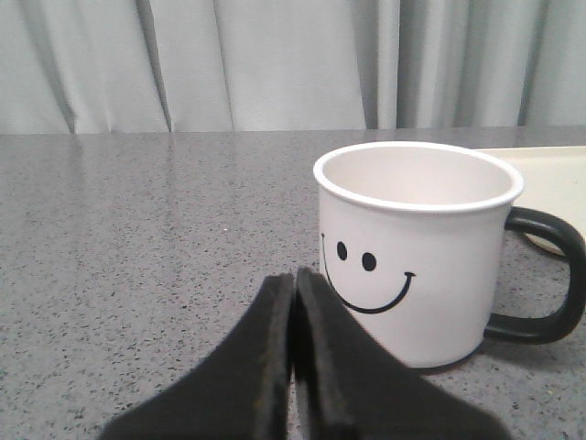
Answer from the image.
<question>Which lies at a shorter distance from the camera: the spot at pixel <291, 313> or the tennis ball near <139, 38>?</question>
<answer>Not in the image</answer>
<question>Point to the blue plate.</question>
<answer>Not in this picture</answer>
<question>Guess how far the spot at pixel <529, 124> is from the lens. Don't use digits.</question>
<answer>Sixty-seven centimetres</answer>
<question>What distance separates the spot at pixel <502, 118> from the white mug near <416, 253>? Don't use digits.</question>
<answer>Fifty-four centimetres</answer>
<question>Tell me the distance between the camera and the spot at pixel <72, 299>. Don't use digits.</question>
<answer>Twenty-seven centimetres</answer>
